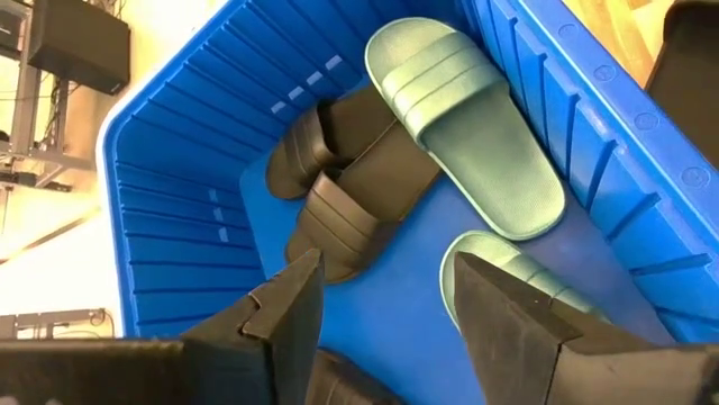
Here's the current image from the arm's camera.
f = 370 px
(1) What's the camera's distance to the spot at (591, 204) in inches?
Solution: 11.9 in
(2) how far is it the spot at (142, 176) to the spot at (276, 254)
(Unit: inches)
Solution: 7.6 in
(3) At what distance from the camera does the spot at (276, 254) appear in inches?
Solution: 20.0 in
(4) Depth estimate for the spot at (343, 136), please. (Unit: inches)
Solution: 18.2 in
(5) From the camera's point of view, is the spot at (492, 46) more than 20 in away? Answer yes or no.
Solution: No
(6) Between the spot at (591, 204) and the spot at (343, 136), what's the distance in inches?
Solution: 11.1 in
